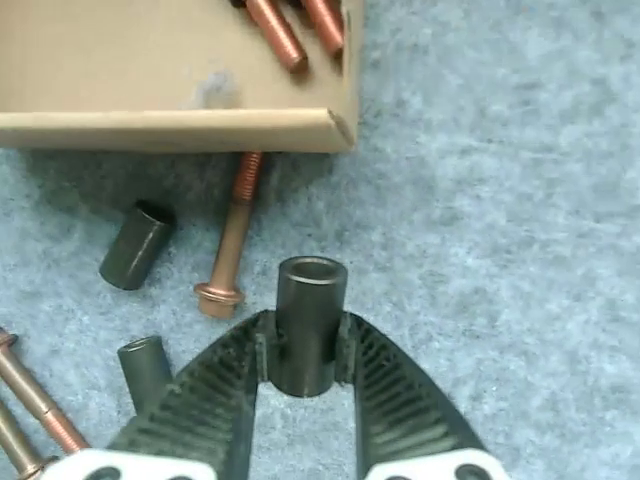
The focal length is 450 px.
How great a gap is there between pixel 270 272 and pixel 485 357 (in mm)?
91

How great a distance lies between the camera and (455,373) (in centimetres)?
17.8

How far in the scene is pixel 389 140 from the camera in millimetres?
170

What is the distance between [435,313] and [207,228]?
0.323ft

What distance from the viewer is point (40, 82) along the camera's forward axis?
0.19 m

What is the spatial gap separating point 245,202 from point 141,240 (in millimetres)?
44

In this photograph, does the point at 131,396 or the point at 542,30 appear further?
the point at 131,396

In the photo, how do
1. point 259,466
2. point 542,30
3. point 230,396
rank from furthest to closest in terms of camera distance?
point 259,466, point 542,30, point 230,396

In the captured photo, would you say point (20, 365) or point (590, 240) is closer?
point (590, 240)

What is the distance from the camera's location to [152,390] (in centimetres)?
18.8

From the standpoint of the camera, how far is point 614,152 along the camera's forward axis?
6.20 inches

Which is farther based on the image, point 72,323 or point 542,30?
point 72,323

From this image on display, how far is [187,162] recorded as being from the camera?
184 millimetres

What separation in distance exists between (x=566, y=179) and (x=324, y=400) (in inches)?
5.00

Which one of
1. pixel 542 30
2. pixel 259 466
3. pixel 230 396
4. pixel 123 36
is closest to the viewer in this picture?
pixel 230 396

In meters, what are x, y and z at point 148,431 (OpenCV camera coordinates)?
(-0.032, 0.033, 0.079)

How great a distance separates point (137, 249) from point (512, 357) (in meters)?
0.15

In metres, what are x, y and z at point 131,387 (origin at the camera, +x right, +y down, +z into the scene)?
(-0.083, 0.061, 0.188)

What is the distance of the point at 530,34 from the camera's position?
0.513 feet

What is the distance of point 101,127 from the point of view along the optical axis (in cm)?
12.7

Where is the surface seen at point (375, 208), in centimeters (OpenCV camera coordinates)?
(1.7, -1.2, 17.4)

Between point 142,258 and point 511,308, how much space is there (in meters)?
0.14

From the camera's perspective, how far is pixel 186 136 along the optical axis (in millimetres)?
136
